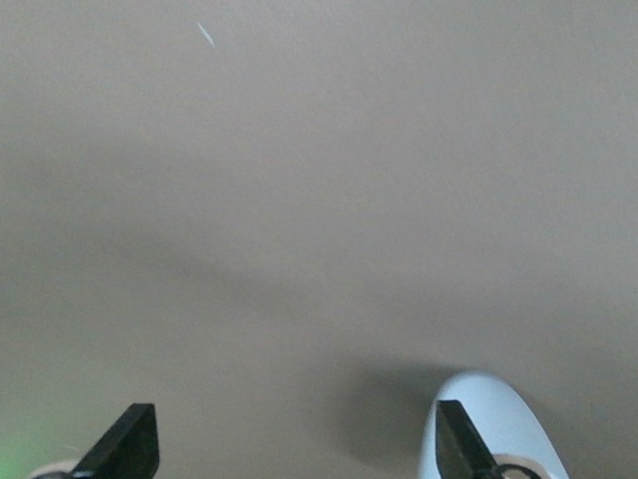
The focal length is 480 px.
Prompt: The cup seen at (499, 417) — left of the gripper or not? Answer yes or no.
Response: no

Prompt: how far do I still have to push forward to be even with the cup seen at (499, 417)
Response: About 4.0 inches along the axis.

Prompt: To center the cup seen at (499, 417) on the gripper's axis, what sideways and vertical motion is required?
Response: Move the gripper 4.2 inches to the right and 1.6 inches down.

